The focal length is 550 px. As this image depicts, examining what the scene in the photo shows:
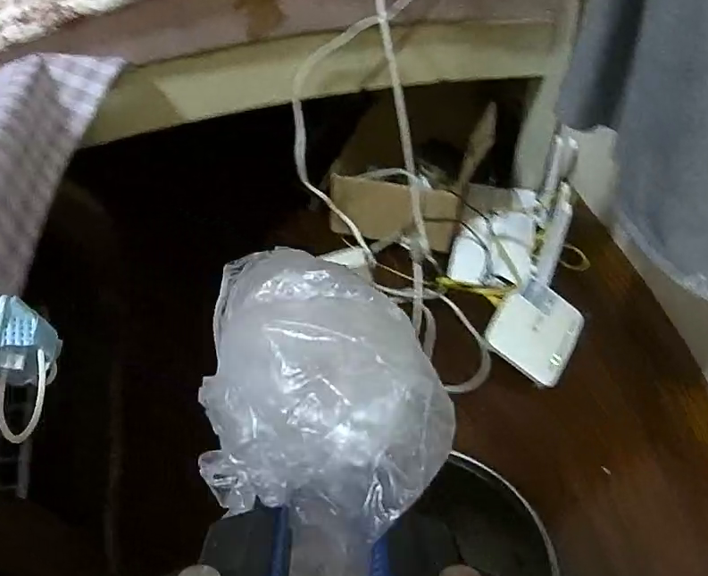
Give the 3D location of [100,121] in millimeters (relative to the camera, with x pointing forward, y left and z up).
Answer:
(651, 334, 229)

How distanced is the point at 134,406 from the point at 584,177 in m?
0.783

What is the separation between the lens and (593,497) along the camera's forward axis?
0.599 meters

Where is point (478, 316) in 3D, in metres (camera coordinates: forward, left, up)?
(0.785, -0.183, -0.040)

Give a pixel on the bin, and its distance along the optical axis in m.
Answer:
(504,520), 0.385 m

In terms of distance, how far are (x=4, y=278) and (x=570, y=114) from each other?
56.3cm

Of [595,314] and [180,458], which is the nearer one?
[180,458]

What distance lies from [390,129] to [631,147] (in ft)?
1.911

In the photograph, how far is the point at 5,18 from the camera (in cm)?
50.3

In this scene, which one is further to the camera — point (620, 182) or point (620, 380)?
point (620, 380)

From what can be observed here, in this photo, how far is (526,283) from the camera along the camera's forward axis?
0.763 metres

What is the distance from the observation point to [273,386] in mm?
105

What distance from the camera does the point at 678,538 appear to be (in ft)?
1.802

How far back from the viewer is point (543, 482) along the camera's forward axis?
0.617 m

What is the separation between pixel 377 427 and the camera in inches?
3.92

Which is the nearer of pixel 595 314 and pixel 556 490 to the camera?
pixel 556 490

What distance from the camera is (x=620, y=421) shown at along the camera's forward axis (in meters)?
0.667

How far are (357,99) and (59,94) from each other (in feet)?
1.897
